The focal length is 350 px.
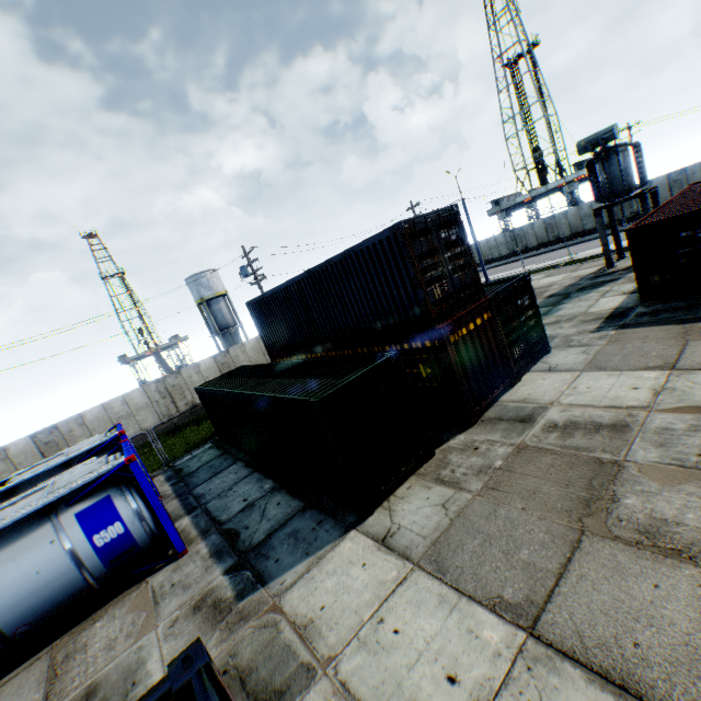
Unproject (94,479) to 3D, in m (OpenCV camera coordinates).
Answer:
(-6.46, 3.25, 8.85)

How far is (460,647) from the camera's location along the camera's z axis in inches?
186

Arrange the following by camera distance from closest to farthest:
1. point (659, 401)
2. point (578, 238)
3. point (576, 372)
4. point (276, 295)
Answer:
1. point (659, 401)
2. point (576, 372)
3. point (276, 295)
4. point (578, 238)

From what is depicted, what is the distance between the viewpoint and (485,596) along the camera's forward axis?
526 cm

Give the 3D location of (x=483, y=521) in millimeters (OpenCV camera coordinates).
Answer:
(2507, 3229, 6602)

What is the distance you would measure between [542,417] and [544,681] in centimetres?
607

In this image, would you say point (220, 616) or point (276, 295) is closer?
point (220, 616)

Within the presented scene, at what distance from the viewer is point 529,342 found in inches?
477

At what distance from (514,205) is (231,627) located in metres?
57.6

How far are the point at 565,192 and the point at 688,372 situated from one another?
4708cm

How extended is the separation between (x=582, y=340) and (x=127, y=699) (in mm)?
15296

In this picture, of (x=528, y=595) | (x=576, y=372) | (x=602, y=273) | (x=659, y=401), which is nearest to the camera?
(x=528, y=595)

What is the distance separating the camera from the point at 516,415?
9633 millimetres

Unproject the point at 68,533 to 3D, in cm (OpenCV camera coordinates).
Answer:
(-648, 422, 805)

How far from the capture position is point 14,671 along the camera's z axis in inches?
297

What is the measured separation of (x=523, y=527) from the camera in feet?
20.2

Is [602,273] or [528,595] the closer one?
[528,595]

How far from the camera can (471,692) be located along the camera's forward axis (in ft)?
13.9

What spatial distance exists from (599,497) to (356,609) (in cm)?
462

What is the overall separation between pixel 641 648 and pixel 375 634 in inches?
133

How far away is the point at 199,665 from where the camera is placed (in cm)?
244

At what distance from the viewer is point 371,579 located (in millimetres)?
6312

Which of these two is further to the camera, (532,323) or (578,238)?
(578,238)
